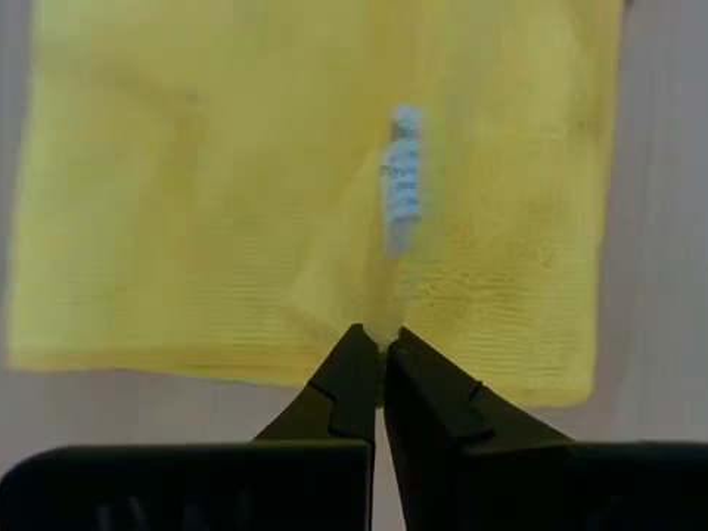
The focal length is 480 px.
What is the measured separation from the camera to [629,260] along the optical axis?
154mm

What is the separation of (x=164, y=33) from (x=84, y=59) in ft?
0.085

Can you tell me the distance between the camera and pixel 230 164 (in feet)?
0.471

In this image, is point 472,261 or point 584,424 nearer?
point 472,261

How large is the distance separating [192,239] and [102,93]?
5.4 cm

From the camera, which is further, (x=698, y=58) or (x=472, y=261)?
(x=698, y=58)

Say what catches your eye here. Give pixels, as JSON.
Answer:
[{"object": "white tag", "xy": [403, 177]}]

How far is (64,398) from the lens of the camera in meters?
0.153

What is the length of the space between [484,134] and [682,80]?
7.5 centimetres

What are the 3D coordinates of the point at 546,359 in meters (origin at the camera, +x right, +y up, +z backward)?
(0.052, -0.026, -0.132)

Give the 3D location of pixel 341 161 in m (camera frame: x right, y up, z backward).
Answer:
(-0.004, 0.031, -0.141)

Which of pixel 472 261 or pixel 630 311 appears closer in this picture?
pixel 472 261

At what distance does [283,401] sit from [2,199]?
4.60 inches

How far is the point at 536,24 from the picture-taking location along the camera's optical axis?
0.435 ft

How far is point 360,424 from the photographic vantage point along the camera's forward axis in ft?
0.209

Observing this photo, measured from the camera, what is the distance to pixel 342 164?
0.461 ft

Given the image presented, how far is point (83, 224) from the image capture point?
13.9cm

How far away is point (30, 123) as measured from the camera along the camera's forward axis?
143 mm
